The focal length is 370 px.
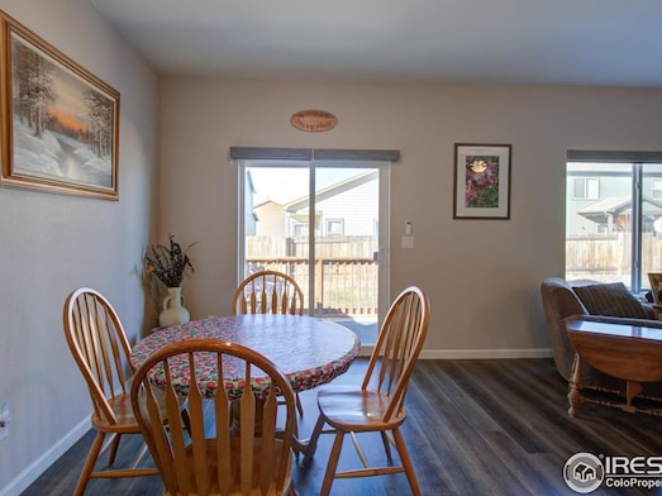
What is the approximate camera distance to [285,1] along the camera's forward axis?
216 centimetres

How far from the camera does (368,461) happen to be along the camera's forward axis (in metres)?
1.91

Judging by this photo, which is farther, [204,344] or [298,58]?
[298,58]

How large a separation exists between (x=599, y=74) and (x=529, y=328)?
7.62ft

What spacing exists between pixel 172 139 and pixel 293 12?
1.62 m

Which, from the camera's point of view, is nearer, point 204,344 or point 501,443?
point 204,344

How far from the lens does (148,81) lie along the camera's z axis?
117 inches

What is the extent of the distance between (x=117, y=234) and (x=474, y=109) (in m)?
3.23

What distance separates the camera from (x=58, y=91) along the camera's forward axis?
180 cm

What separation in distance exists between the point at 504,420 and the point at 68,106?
10.2 feet

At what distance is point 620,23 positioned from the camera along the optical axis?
2472mm

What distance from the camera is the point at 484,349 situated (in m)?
3.56

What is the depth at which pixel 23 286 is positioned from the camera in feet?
5.30

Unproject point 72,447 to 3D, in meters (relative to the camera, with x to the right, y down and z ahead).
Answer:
(-1.43, 1.10, 1.97)

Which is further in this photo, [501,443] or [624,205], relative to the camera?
[624,205]

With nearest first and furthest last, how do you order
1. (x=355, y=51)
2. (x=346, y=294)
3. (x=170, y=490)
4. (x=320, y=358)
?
(x=170, y=490)
(x=320, y=358)
(x=355, y=51)
(x=346, y=294)

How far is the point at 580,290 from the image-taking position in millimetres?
3204

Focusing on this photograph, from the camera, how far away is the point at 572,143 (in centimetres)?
362

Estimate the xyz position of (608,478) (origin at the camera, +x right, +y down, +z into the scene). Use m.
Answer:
(1.33, 1.11, 1.85)

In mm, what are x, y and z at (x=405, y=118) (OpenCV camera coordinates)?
(682, -1201, 3455)

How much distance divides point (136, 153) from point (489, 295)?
3.31m

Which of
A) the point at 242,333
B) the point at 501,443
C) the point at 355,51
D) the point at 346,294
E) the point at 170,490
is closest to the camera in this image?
the point at 170,490

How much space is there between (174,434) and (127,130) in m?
2.38
